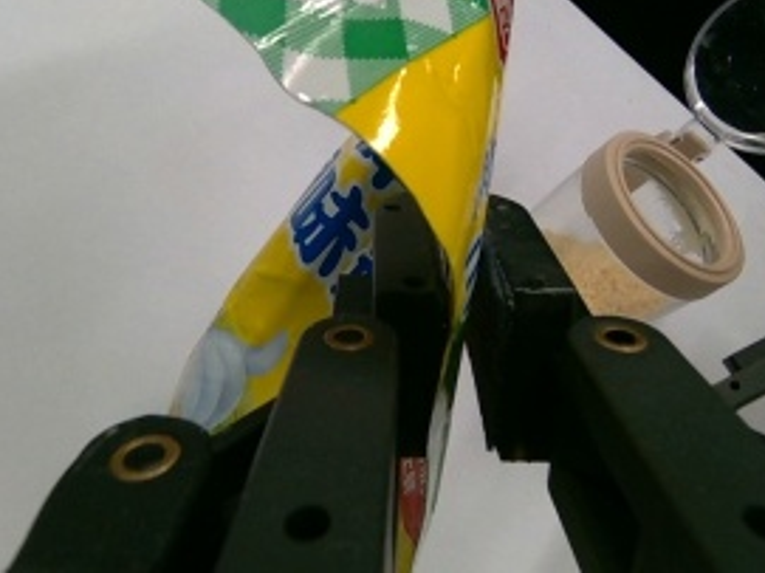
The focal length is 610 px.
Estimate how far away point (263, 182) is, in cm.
28.7
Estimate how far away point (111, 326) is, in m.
0.220
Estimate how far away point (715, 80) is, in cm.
28.0
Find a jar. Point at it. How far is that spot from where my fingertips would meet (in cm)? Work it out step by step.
Where the fingertips would meet: pixel (439, 269), depth ≈ 11.2 cm
Jar: pixel (636, 221), depth ≈ 24.6 cm
Forward = object depth − fingertip depth = 24.6 − 11.2 = 13.4 cm
Right of the fingertips ≈ 9.2 cm
Down from the fingertips ≈ -1.1 cm
Distance = √(forward² + right² + down²) = √(13.4² + 9.2² + (-1.1)²) = 16.3 cm
